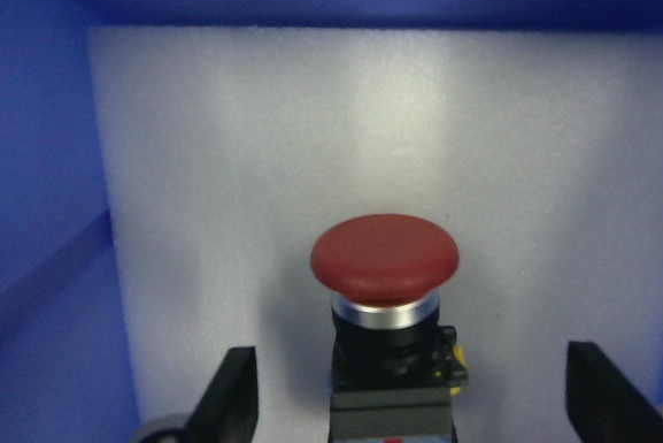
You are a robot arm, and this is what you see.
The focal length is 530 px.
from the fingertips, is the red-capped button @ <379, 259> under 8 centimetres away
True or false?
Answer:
True.
